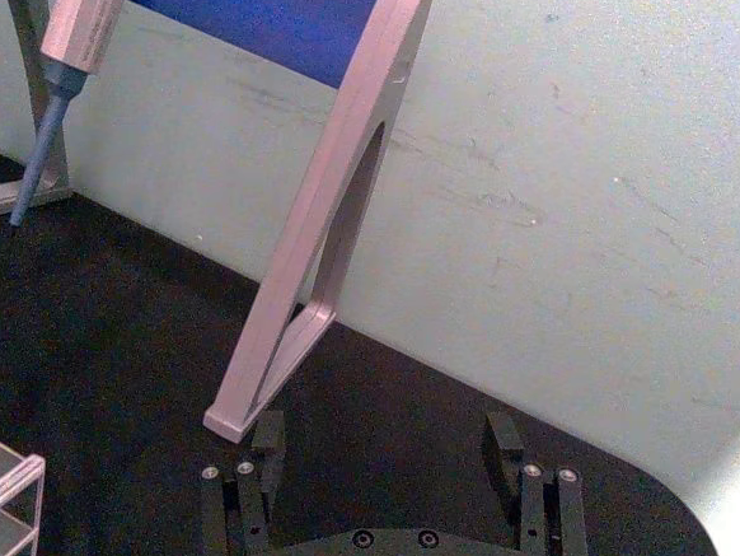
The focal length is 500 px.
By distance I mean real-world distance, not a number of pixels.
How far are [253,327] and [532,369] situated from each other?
25.6cm

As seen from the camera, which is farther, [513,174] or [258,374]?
[513,174]

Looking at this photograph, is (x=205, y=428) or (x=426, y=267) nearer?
(x=205, y=428)

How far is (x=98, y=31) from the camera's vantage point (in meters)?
0.261

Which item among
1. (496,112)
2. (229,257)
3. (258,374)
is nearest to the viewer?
(258,374)

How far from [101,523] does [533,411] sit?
34.1 centimetres

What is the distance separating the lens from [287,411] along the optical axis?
13.12 inches

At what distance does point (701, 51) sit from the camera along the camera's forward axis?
32.3cm

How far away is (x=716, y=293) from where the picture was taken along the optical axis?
0.375 m

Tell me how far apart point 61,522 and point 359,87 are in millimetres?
250

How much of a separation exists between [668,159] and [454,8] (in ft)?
0.602

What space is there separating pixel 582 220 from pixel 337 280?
7.61 inches

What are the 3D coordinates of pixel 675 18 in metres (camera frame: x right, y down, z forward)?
(0.197, -0.167, 0.319)

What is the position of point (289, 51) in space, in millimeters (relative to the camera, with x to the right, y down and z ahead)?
(-43, -120, 261)

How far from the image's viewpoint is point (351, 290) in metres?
0.442

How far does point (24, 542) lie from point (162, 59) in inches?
14.67

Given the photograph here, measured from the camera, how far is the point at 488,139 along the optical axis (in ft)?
1.222

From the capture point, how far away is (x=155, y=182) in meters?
0.460

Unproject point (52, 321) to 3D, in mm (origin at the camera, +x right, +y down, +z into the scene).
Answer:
(-210, 29, 326)

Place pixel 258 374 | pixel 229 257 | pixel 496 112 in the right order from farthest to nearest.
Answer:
pixel 229 257, pixel 496 112, pixel 258 374

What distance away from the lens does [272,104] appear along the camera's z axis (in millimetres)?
408

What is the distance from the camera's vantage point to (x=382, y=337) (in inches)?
17.74

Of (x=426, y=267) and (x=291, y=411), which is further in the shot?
(x=426, y=267)
